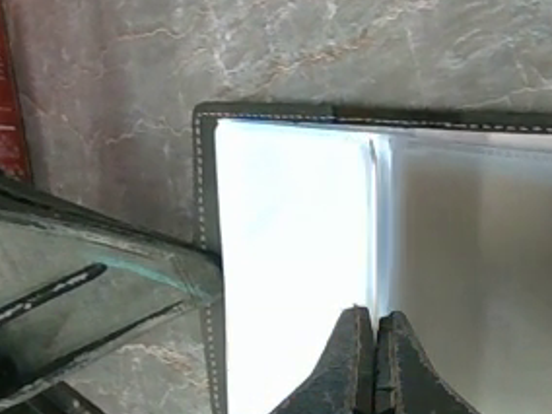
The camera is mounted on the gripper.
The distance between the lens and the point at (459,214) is 6.6 inches.
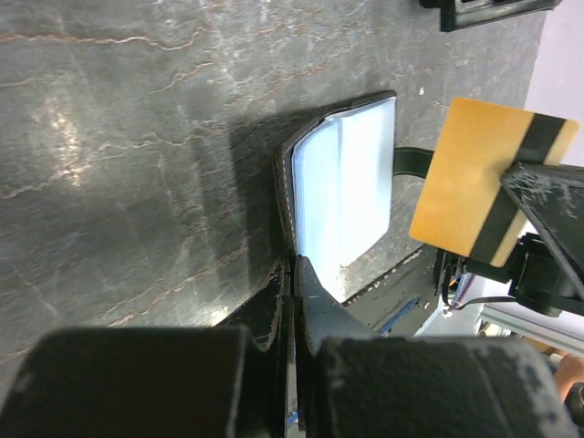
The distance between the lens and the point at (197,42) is 5.0 inches.
